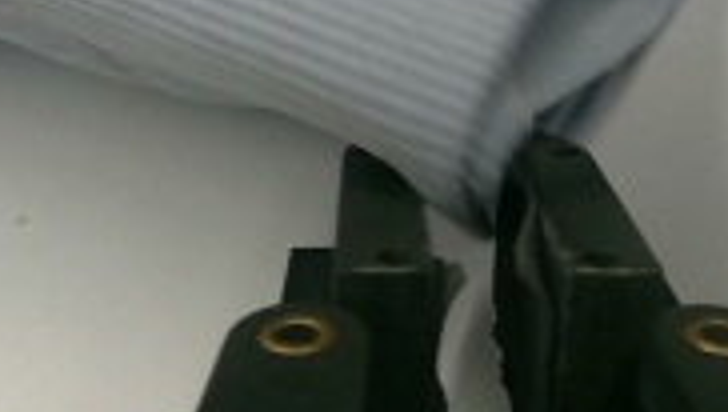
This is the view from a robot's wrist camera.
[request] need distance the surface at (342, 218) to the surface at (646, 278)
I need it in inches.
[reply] Somewhere around 1.2 inches.
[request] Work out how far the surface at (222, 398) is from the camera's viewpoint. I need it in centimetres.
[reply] 6.8 centimetres or so.
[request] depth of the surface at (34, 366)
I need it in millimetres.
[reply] Roughly 136 millimetres from the viewpoint.
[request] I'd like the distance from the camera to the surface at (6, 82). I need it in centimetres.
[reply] Roughly 17.0 centimetres.
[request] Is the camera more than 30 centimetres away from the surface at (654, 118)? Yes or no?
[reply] No.
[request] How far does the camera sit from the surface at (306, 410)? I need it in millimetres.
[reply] Around 66 millimetres.
